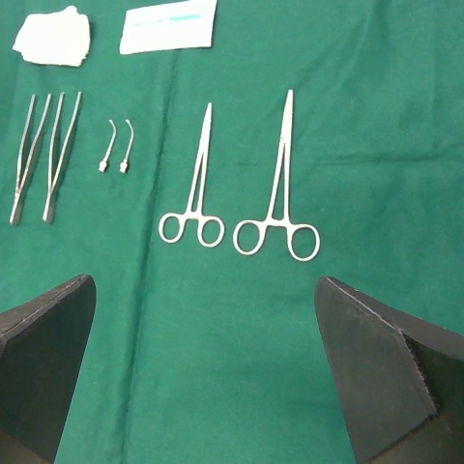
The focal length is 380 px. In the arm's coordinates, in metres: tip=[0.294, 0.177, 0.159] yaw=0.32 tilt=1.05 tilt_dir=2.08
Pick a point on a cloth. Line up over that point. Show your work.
Cloth: at (205, 371)
Going straight down, the gripper lands at: (265, 284)
Error right in the image ≈ -0.049 m
Error up in the image ≈ -0.068 m
Image right, in the arm's axes = (cos(yaw), sin(yaw)) = (cos(0.32), sin(0.32)) = (0.949, 0.315)
Image up, in the arm's axes = (-sin(yaw), cos(yaw)) = (-0.315, 0.949)
Move = error right × image right + error up × image up = -0.049 × (0.949, 0.315) + (-0.068) × (-0.315, 0.949) = (-0.025, -0.080) m
Target = tip + move = (0.294, 0.177) + (-0.025, -0.080) = (0.269, 0.097) m
Distance to move = √((-0.025)² + (-0.080)²) = 0.084 m
Lined up before moving (within 0.02 m)? 0.084 ≥ 0.02, so no
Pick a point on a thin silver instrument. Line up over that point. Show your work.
Thin silver instrument: at (287, 120)
Going straight down, the gripper lands at: (265, 284)
Error right in the image ≈ 0.022 m
Error up in the image ≈ 0.134 m
Image right, in the arm's axes = (cos(yaw), sin(yaw)) = (cos(0.32), sin(0.32)) = (0.949, 0.315)
Image up, in the arm's axes = (-sin(yaw), cos(yaw)) = (-0.315, 0.949)
Move = error right × image right + error up × image up = 0.022 × (0.949, 0.315) + 0.134 × (-0.315, 0.949) = (-0.021, 0.134) m
Target = tip + move = (0.294, 0.177) + (-0.021, 0.134) = (0.273, 0.311) m
Distance to move = √((-0.021)² + 0.134²) = 0.136 m
Lined up before moving (within 0.02 m)? 0.136 ≥ 0.02, so no
